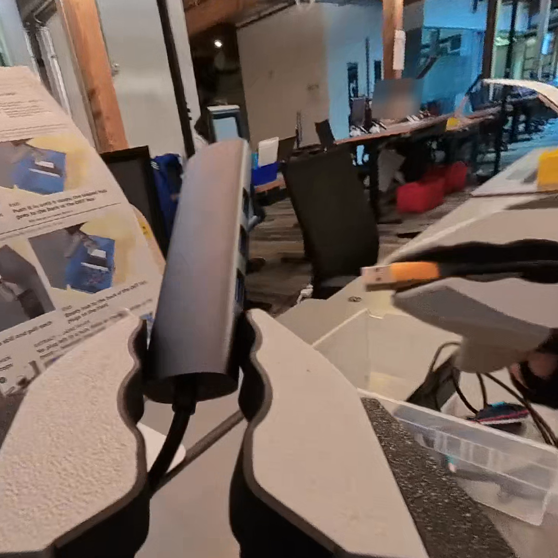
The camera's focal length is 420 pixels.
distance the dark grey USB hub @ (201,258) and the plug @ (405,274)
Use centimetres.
~10.5 cm
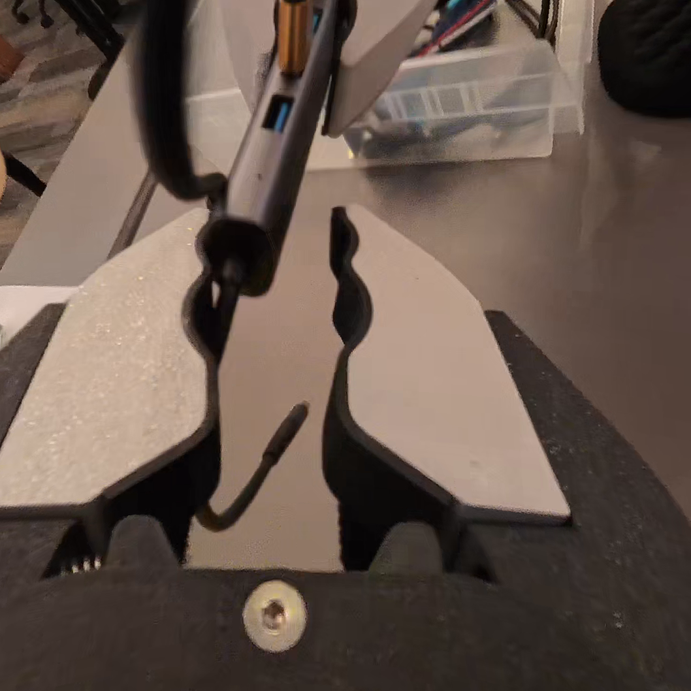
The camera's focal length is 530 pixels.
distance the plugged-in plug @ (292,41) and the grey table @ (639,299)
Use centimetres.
~25.1 cm
